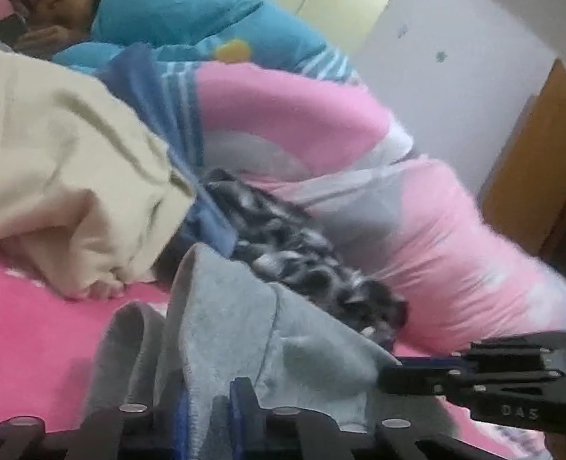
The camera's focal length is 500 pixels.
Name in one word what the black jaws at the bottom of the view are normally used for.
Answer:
Gripping
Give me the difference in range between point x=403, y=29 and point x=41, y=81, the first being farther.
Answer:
With point x=41, y=81 set to zero depth, point x=403, y=29 sits at 2316 mm.
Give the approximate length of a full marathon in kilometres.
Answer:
About 42 kilometres
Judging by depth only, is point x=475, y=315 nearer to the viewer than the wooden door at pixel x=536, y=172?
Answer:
Yep.
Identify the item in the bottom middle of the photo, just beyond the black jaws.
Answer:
It is a piece of grey fabric that looks like a garment.
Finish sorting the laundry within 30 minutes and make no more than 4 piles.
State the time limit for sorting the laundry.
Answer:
The time limit is 30 minutes.
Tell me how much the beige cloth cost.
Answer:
I can't tell what the beige cloth cost from a photo.
